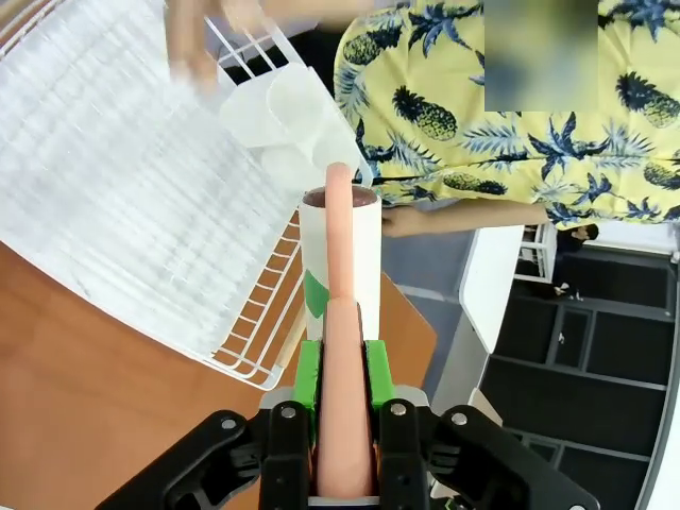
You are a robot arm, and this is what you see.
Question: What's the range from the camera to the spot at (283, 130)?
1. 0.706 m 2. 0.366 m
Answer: 2

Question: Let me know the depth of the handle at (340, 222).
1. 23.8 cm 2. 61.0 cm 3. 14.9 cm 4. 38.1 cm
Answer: 3

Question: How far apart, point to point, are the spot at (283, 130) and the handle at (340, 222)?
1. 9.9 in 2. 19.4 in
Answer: 1

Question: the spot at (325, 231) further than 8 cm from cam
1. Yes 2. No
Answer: 1

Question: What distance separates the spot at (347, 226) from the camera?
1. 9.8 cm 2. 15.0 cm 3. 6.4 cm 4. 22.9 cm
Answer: 2

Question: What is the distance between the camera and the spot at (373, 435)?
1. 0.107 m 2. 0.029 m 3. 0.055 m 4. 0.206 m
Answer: 1

